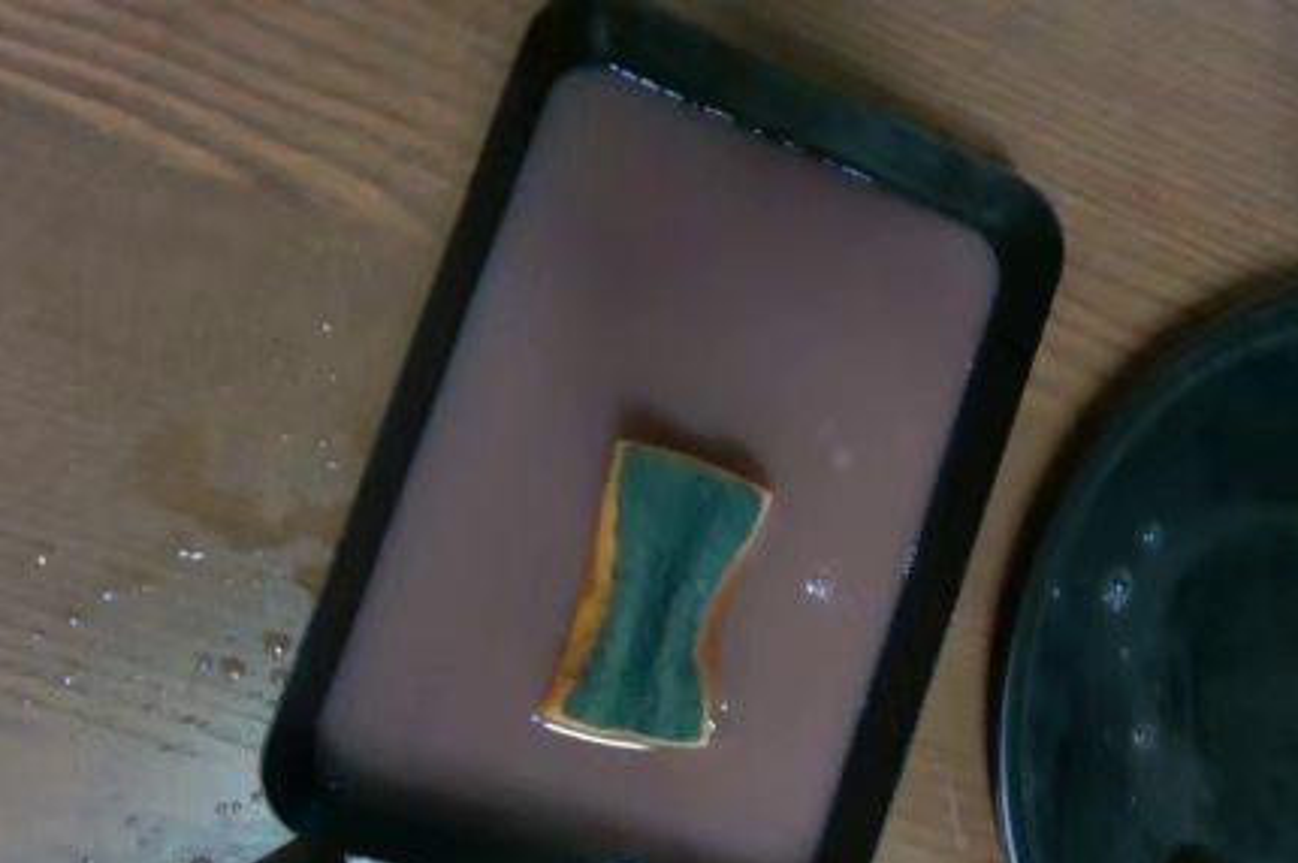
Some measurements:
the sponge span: 0.097 m
